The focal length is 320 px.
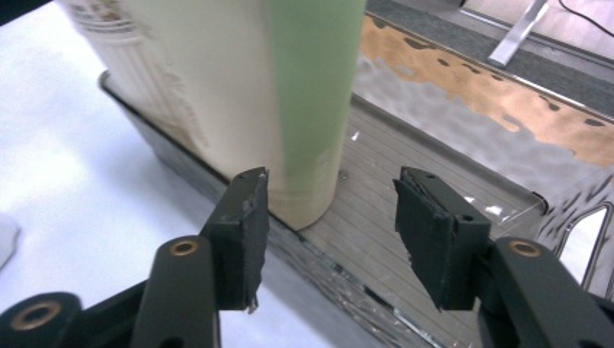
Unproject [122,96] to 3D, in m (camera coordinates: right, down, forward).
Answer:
(-0.101, -0.043, 0.172)

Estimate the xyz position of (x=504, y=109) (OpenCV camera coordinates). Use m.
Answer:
(0.124, -0.041, 0.195)

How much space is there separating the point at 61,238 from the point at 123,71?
0.135m

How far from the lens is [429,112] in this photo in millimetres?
235

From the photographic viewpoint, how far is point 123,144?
25.0 centimetres

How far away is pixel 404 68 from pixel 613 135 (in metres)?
0.122

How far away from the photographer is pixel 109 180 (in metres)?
0.233

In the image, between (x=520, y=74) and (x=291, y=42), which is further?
(x=520, y=74)

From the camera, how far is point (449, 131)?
0.236m

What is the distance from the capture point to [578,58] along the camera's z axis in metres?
1.217

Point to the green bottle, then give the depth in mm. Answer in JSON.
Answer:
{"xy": [312, 87], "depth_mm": 104}

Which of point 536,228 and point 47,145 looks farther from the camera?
point 47,145

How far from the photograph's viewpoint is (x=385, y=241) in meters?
0.207

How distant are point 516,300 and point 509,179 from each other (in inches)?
8.07

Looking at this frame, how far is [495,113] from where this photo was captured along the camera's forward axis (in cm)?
20.1

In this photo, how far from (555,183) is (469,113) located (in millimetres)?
72

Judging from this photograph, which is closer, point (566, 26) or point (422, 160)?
point (422, 160)

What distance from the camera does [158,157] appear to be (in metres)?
0.239
